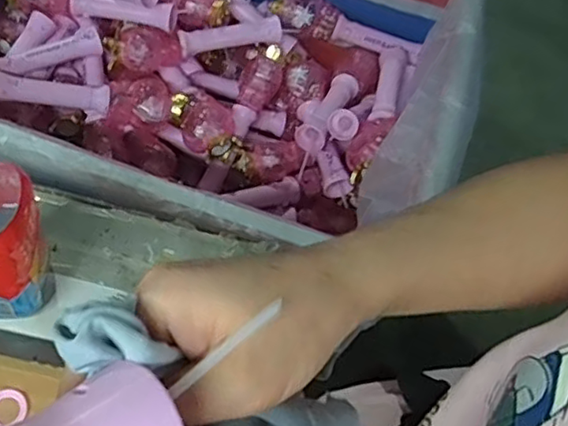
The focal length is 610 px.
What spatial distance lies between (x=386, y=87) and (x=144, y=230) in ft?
1.97

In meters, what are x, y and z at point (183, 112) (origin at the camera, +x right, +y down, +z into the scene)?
(-0.172, -0.171, 1.022)

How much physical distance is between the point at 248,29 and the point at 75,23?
1.034ft

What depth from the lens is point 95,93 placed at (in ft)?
3.14

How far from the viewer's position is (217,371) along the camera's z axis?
0.22 metres

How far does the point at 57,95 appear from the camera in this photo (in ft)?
3.05

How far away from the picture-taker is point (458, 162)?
2.652ft

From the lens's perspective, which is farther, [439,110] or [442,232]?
[439,110]

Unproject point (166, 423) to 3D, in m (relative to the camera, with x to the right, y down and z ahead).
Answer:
(-0.037, 0.066, 0.193)

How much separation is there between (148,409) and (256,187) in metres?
0.86

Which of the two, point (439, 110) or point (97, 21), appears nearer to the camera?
point (439, 110)

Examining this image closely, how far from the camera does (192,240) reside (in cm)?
68.2

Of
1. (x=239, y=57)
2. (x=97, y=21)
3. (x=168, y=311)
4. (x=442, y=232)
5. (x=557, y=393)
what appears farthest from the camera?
(x=239, y=57)

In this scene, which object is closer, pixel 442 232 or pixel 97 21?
pixel 442 232

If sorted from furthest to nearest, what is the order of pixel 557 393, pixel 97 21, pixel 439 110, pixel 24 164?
pixel 97 21
pixel 439 110
pixel 24 164
pixel 557 393

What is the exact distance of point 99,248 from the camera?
2.162 feet

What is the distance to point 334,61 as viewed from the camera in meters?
1.20

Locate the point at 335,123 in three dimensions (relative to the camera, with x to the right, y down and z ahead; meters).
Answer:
(0.083, -0.149, 1.031)

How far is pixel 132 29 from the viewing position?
3.351ft

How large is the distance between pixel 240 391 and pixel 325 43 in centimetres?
103.5

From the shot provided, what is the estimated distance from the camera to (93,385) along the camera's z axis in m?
0.20

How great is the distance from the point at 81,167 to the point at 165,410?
58.7 centimetres

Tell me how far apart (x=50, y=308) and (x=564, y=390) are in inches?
19.59
